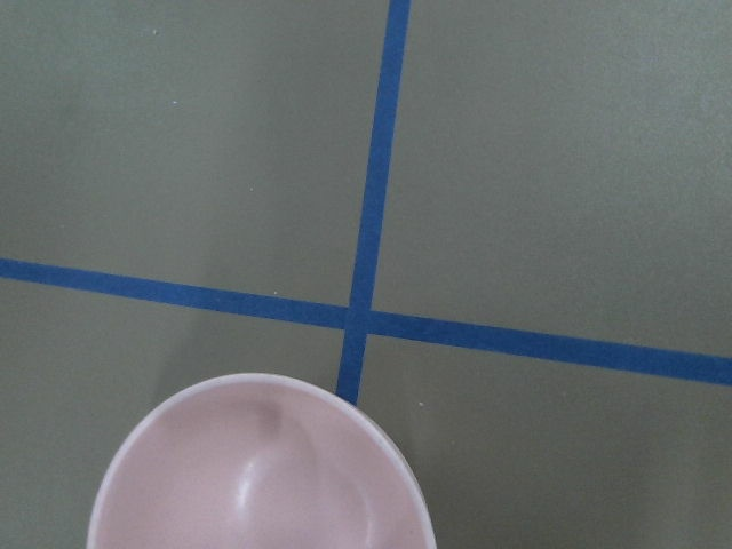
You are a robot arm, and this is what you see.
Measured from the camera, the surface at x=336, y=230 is 24 centimetres away.
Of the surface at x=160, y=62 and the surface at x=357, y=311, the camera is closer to the surface at x=357, y=311.
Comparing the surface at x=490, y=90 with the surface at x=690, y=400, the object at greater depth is the surface at x=490, y=90.
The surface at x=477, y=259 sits 22 centimetres from the camera.
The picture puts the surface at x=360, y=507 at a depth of 21 centimetres.
